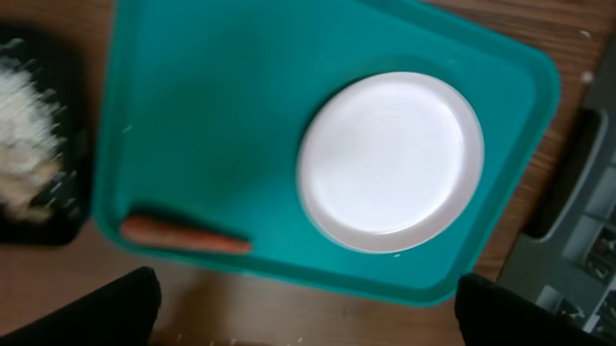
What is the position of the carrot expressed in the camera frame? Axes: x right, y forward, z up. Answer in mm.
(-147, 297, -58)

